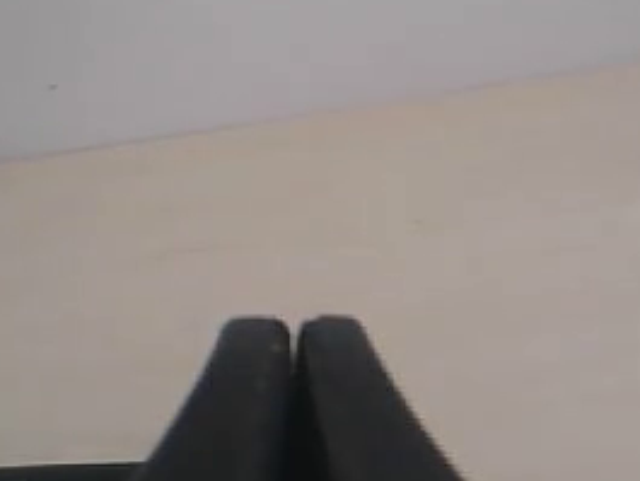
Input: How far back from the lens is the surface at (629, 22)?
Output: 27.7 inches
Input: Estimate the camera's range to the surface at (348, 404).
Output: 3.9 inches
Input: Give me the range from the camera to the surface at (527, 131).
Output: 26.1 inches
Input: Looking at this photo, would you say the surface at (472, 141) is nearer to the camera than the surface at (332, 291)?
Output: No
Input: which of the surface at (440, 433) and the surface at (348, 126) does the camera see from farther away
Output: The surface at (348, 126)
